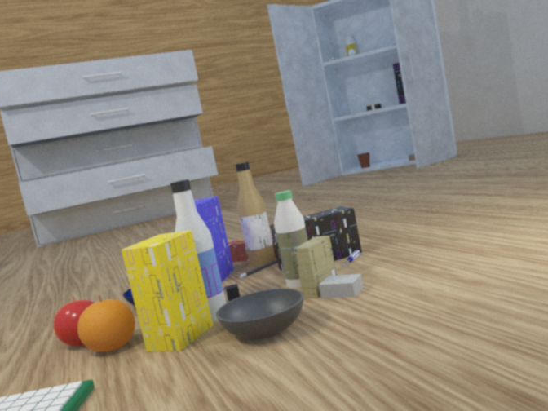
camera depth of the bowl at <259, 309>	0.785 m
the box at <168, 290> camera range	0.722 m
nearest to cam (the surface at <431, 54>|the block at <341, 286>)	The block at <341, 286>
